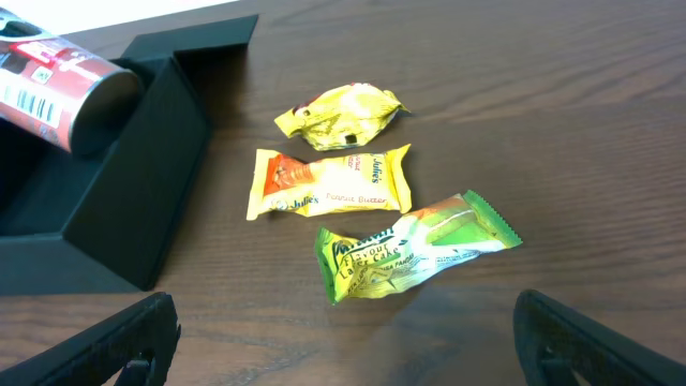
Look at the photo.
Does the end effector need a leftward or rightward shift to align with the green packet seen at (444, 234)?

right

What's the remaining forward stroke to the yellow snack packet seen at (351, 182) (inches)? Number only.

6.3

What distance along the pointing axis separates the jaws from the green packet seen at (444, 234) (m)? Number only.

0.108

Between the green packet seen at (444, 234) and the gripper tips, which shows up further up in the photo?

the green packet seen at (444, 234)

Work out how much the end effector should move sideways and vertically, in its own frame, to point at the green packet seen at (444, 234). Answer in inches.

right 2.5, then down 1.6

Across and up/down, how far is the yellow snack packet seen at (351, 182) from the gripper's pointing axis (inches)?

right 0.3, then down 1.1

